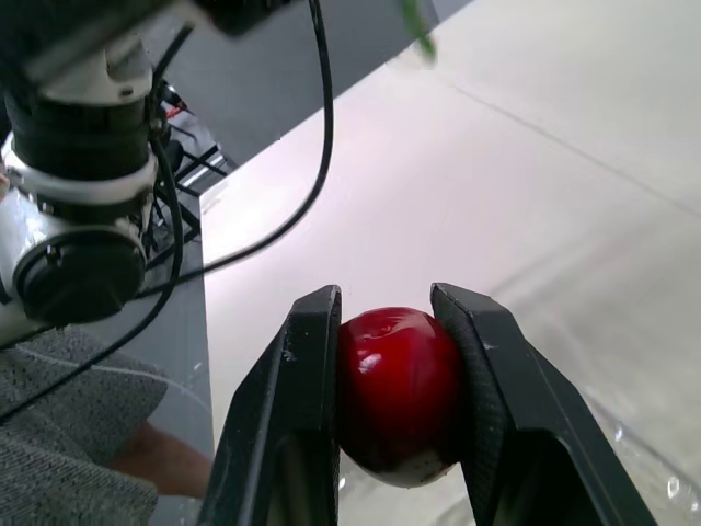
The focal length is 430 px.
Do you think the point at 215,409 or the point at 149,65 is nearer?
the point at 149,65

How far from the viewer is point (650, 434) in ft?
0.69

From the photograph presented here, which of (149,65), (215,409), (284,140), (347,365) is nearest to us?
(347,365)

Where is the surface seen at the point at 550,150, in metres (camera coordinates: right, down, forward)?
(0.175, -0.100, 0.372)

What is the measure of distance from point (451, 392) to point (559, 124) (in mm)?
389

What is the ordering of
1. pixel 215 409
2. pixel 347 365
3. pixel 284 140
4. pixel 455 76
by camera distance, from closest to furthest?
1. pixel 347 365
2. pixel 215 409
3. pixel 455 76
4. pixel 284 140

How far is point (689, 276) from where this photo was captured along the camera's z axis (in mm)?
248

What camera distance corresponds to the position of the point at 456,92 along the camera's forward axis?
1.669ft

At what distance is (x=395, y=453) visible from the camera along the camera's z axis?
70 millimetres

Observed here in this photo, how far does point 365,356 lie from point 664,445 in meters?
0.21

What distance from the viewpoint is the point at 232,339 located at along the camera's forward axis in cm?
44.5

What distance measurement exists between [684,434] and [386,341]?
21.5cm

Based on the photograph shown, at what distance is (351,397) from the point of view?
0.07 meters

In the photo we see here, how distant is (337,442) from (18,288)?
22.1 cm

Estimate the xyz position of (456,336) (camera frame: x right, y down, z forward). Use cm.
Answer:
(1.9, 1.3, 7.8)

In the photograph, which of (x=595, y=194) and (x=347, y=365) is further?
(x=595, y=194)

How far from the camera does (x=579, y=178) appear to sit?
0.34 meters

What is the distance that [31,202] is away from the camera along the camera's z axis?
21.1 cm

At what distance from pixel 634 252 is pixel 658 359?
0.08 meters

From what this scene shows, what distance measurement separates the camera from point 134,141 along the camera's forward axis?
20.7 centimetres

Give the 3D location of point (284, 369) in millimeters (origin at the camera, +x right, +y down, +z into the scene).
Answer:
(-10, 16, 64)

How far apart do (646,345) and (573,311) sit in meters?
0.04

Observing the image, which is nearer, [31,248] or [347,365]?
[347,365]
